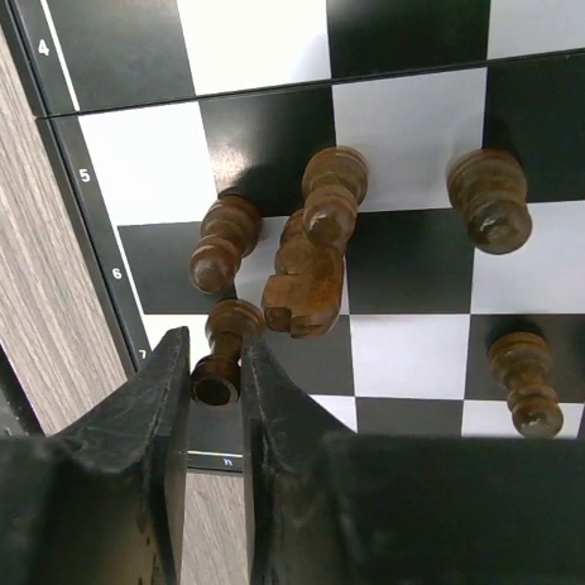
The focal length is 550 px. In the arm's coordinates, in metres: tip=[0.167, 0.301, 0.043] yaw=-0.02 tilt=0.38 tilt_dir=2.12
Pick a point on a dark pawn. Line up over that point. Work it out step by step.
Dark pawn: at (231, 320)
Going straight down, the gripper lands at: (215, 345)
Error right in the image ~ 0.005 m
Error up in the image ~ 0.007 m
Image right, in the arm's axes = (cos(yaw), sin(yaw)) = (cos(-0.02), sin(-0.02)) = (1.000, -0.020)
Image up, in the arm's axes = (-sin(yaw), cos(yaw)) = (0.020, 1.000)
Move = error right * image right + error up * image up = 0.005 * (1.000, -0.020) + 0.007 * (0.020, 1.000) = (0.005, 0.007) m
Goal = tip + move = (0.167, 0.301) + (0.005, 0.007) = (0.172, 0.308) m
Length of the move = sqrt(0.005**2 + 0.007**2) = 0.009 m
Lined up to begin with (within 0.02 m)? 0.009 < 0.02, so yes
